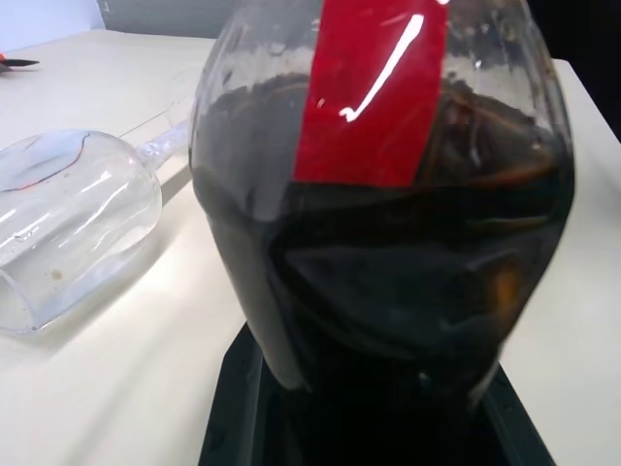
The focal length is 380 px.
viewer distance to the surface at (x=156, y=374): 14.3 centimeters.
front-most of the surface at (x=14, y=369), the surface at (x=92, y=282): The surface at (x=14, y=369).
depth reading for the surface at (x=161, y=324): 16.3 centimeters.
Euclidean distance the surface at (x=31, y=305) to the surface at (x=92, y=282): 2.4 centimeters.
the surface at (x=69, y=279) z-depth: 16.5 centimeters.
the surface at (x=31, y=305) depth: 15.2 centimeters.
